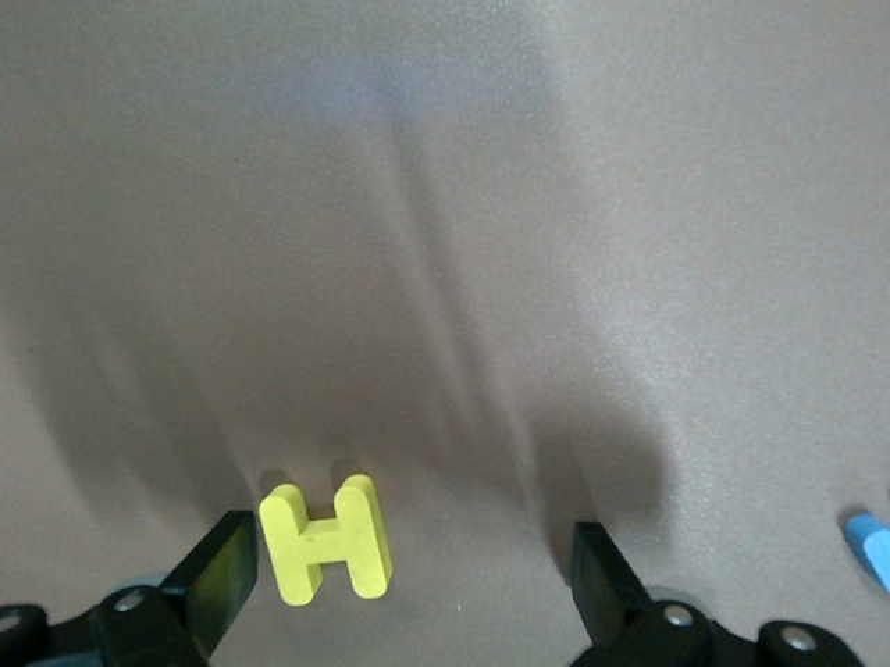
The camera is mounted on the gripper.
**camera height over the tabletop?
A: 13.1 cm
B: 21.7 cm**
A

